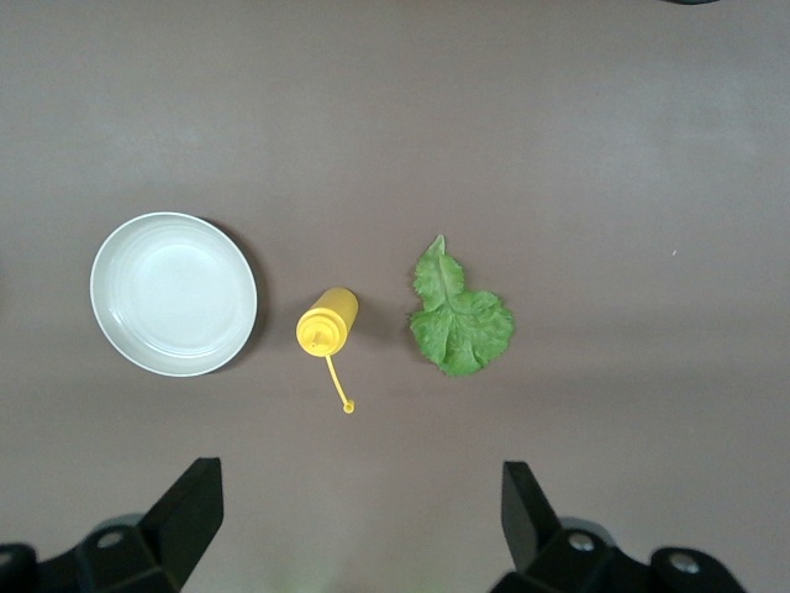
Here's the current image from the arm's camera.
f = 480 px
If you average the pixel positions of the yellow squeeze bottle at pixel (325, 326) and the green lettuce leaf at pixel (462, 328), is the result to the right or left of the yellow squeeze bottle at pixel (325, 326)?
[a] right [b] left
a
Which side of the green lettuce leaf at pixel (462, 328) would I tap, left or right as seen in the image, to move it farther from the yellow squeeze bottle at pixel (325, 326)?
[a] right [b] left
b
